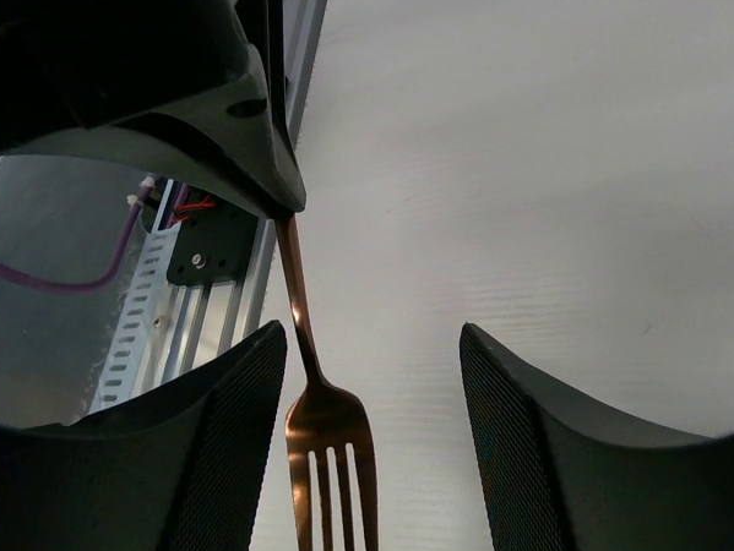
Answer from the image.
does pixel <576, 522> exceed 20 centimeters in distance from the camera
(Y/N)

N.

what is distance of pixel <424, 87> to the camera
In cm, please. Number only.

33.7

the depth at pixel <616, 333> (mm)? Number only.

215

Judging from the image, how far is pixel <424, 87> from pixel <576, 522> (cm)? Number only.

32.2

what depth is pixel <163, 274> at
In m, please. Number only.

0.373

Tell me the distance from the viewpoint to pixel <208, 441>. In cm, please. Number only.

8.4

